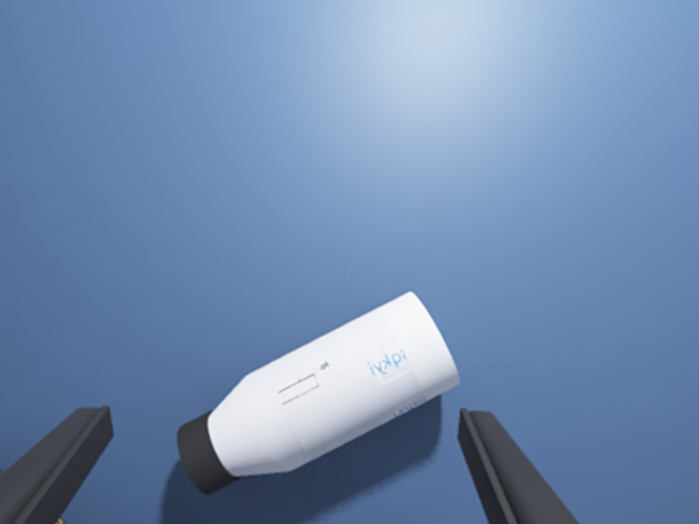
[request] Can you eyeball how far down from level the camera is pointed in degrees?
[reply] 83
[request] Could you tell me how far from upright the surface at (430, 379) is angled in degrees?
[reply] 55
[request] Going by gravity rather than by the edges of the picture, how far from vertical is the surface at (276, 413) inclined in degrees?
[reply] 80
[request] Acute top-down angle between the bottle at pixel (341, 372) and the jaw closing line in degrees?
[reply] 28
